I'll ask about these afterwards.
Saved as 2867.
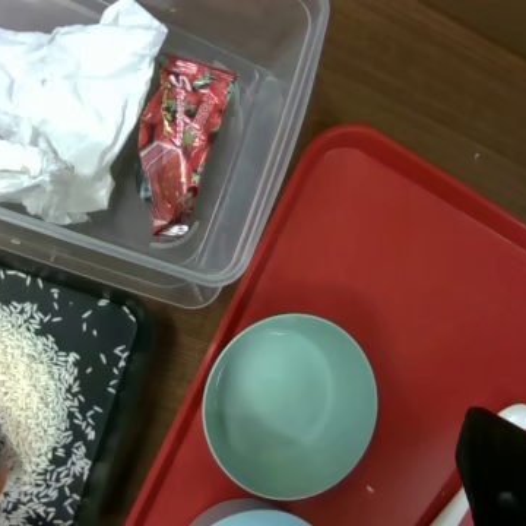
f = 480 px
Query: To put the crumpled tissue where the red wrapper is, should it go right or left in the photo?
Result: right
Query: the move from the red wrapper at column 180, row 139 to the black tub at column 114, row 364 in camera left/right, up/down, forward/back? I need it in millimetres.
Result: left 46 mm; down 154 mm; forward 4 mm
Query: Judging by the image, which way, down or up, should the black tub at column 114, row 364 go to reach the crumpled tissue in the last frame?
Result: up
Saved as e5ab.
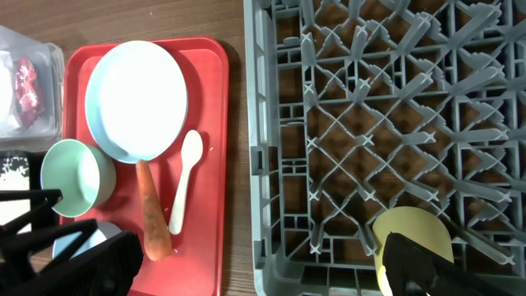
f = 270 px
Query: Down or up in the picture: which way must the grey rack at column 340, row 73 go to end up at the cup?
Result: down
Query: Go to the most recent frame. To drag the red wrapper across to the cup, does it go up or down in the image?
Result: down
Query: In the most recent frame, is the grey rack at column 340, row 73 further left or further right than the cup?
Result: right
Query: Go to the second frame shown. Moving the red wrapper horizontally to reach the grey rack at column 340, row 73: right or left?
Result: right
